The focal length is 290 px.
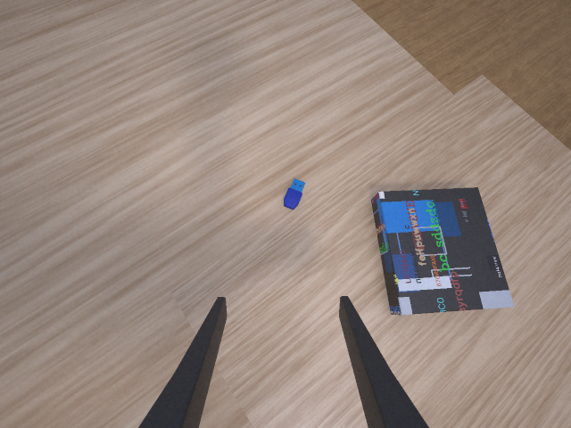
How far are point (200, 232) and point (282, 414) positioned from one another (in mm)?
168

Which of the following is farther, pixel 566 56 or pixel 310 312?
pixel 566 56

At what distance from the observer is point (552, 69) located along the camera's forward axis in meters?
1.60

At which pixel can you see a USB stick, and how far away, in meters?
[293,194], 0.280 meters

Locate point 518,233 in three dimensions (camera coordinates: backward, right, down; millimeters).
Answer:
(-287, 233, 19)

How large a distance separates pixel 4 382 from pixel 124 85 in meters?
0.30

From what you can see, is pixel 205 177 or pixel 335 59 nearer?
pixel 205 177

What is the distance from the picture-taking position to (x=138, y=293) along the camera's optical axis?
9.88 inches

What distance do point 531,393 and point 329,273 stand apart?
193 mm

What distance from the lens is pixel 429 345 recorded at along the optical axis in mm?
249

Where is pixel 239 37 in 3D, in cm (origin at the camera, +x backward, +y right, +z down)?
(-35.2, -5.7, -21.7)

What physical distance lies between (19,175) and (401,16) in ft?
6.63

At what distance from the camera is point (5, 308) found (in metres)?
0.24

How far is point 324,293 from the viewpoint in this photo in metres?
0.26

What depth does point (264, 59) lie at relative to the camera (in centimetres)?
34.3

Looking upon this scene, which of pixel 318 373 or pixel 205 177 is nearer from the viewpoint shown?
pixel 318 373

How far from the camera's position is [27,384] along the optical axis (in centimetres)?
22.5

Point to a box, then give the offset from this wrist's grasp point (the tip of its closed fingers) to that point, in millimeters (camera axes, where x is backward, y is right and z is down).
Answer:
(438,251), offset (-90, 136, -19)

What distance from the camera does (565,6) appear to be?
177.3 cm
